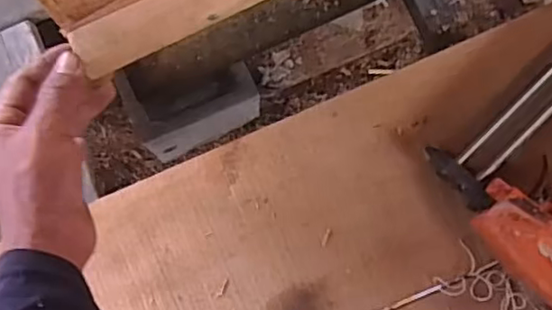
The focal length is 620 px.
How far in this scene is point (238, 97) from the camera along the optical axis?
114.8cm

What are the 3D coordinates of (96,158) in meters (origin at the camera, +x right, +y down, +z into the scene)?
(-0.392, 0.009, 1.328)

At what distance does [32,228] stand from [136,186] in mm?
192

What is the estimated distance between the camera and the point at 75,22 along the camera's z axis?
1.340 ft

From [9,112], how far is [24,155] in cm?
4.5

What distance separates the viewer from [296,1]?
666mm

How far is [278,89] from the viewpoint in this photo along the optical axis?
1345 millimetres

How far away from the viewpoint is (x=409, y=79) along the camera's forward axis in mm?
557

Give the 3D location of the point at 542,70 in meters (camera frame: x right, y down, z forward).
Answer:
(0.220, -0.068, 0.534)

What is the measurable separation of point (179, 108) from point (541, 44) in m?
0.71

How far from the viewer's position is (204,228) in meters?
0.54

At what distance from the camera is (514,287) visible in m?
0.53

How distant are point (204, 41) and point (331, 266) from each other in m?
0.28

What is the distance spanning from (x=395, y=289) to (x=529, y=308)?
0.370 feet

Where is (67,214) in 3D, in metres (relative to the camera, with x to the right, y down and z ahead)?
(-0.127, 0.036, 0.368)

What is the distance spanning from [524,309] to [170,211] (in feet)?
1.03

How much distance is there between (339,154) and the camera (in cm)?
54.4

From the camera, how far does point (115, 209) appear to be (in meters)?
0.54
